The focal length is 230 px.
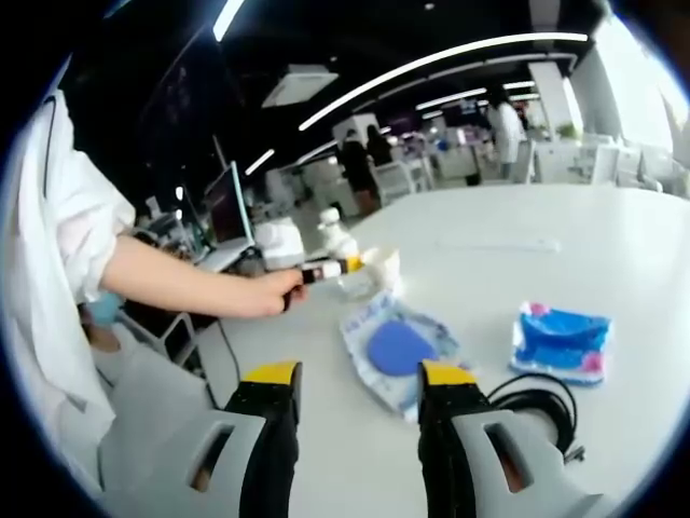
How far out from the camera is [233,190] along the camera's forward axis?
1.877ft

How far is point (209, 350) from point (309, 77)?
3.306 metres

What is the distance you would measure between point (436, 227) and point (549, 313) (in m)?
0.462

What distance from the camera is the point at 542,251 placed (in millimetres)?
345

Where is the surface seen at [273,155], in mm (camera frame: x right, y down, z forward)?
(-1739, -2258, 4211)

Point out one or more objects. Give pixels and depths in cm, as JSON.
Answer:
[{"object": "blue-and-white packet", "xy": [396, 352], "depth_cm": 27.9}]

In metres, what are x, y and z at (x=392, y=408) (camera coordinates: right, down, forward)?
(0.038, 0.150, 0.200)

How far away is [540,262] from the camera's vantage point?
323 millimetres

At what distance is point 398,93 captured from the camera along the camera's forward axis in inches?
145.61

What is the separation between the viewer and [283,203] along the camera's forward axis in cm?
455.7

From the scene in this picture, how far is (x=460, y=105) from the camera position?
2.475 m

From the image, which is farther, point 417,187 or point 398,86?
point 398,86

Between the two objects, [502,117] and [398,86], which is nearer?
[502,117]

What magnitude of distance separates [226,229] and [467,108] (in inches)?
134.84

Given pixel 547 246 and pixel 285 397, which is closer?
pixel 285 397

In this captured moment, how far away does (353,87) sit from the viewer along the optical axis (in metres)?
3.349

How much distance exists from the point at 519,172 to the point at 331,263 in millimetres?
1552

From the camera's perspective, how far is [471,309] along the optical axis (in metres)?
0.310
